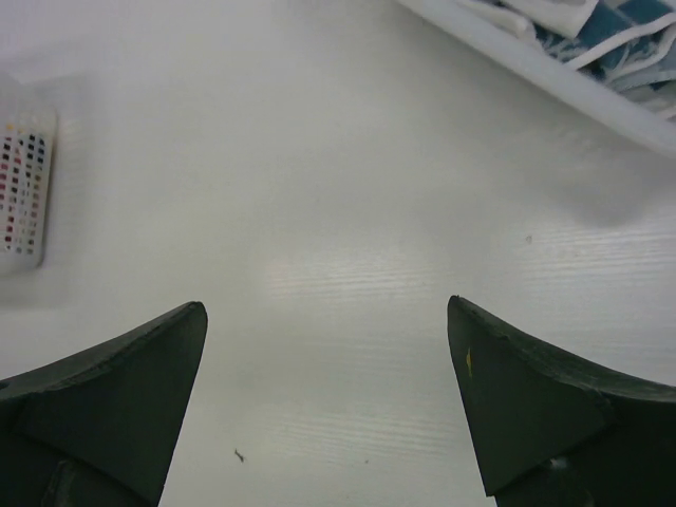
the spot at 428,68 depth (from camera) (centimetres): 32.3
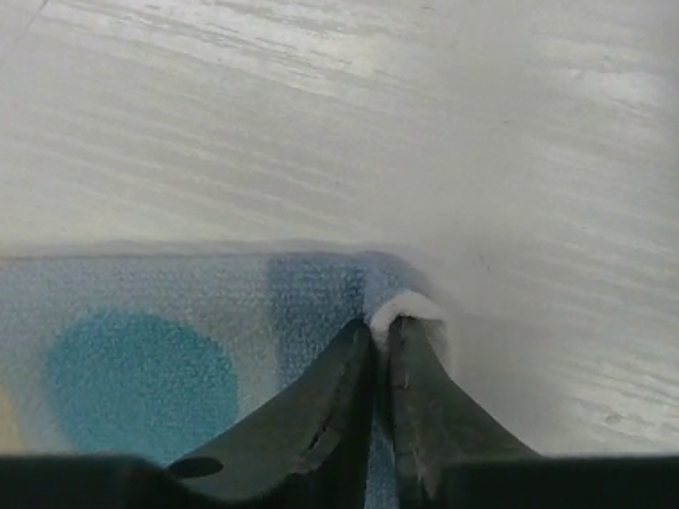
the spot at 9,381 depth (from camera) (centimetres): 16.7
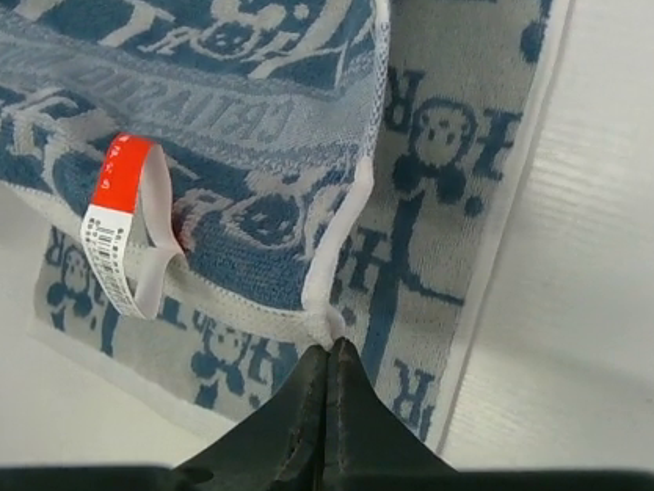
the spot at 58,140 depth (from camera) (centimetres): 18.6
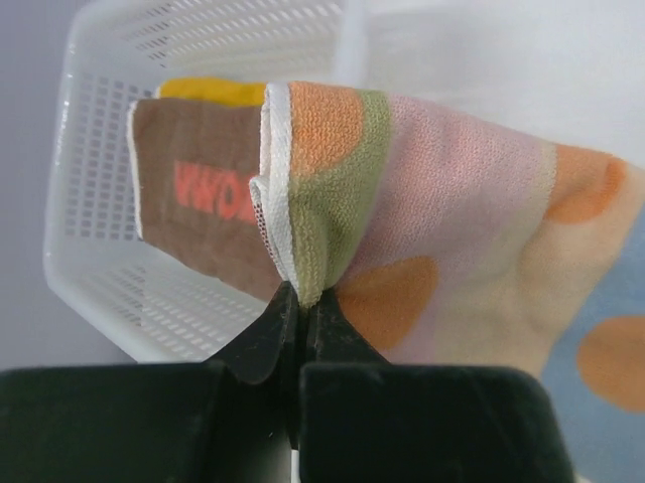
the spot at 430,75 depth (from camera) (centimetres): 25.7
